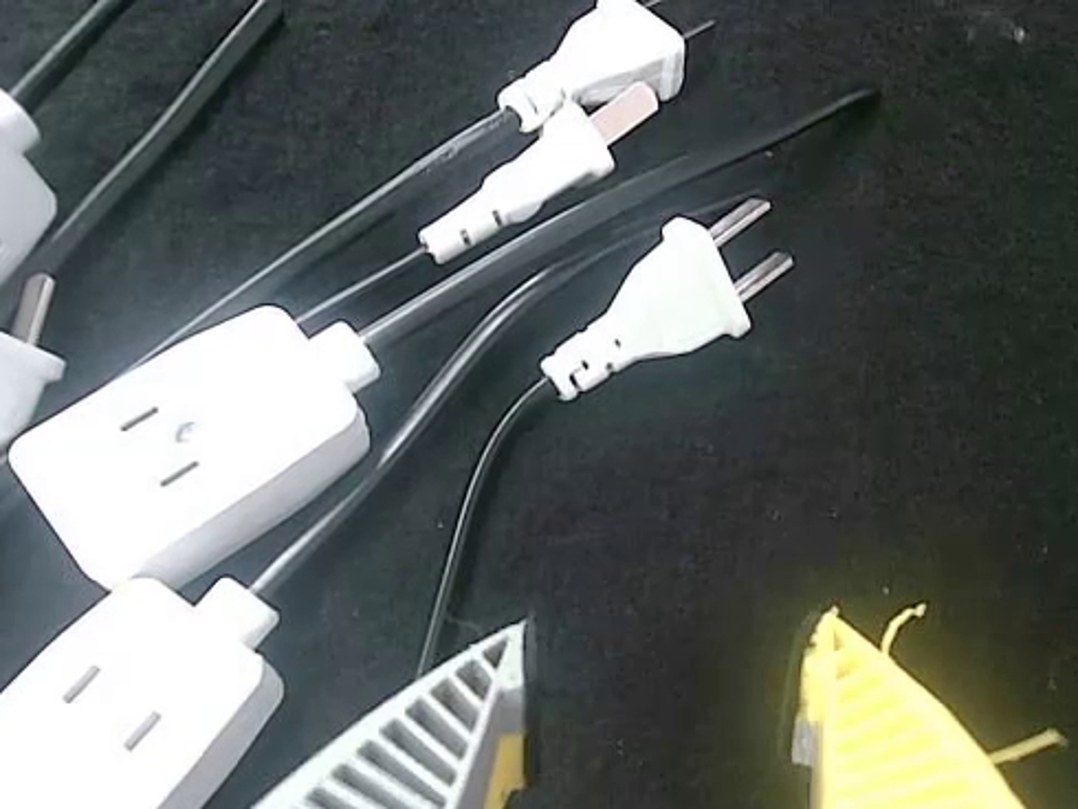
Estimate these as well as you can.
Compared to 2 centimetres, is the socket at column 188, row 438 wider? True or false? True.
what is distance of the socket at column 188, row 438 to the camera About 16.4 centimetres.
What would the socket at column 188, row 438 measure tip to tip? About 5.4 centimetres.
